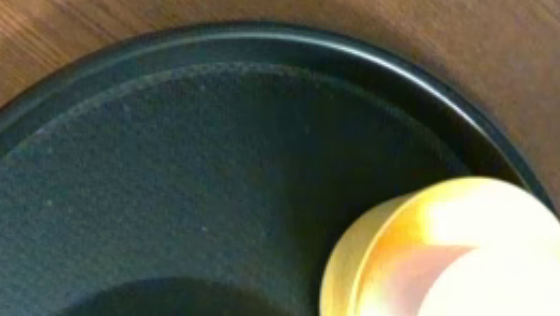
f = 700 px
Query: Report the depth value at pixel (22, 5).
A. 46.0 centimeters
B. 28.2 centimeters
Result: B
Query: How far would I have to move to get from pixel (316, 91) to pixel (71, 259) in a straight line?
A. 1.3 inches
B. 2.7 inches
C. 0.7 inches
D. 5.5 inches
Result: D
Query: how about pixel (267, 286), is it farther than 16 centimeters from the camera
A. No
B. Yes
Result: B
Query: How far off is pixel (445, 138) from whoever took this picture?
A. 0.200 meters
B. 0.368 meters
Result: B
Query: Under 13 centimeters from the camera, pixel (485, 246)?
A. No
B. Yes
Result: A
